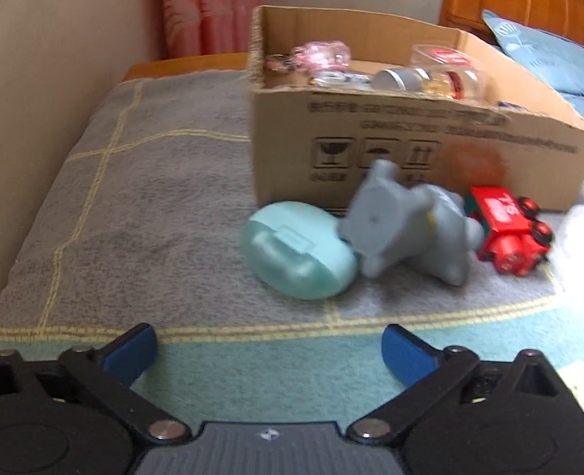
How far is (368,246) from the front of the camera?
0.475 ft

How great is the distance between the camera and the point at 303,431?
0.060m

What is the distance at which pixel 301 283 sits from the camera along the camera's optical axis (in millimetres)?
156

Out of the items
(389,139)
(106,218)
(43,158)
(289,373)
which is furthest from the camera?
(43,158)

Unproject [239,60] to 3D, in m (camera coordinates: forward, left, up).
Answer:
(0.370, 0.058, 0.208)

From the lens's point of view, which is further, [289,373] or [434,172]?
[434,172]

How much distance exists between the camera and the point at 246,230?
0.169 m

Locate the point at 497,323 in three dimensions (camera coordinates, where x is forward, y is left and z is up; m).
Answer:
(0.158, -0.110, -0.045)

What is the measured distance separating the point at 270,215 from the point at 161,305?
69 millimetres

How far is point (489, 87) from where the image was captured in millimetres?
306

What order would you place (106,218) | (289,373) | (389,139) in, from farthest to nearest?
(106,218)
(389,139)
(289,373)

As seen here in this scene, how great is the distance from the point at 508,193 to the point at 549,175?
0.144ft

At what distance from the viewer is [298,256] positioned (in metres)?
0.156

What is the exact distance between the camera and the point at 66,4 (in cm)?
22.1

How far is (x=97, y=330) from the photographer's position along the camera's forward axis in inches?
5.64

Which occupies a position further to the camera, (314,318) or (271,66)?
(271,66)

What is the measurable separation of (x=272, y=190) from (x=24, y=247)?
16.6 cm

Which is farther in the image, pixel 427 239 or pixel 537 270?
pixel 537 270

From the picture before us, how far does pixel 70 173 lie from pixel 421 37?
38.7 cm

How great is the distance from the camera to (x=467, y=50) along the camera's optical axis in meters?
0.333

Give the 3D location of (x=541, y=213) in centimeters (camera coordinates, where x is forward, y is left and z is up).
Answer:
(21.9, -19.4, 2.0)

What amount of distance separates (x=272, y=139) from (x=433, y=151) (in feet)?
0.280

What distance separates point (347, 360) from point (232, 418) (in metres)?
0.055
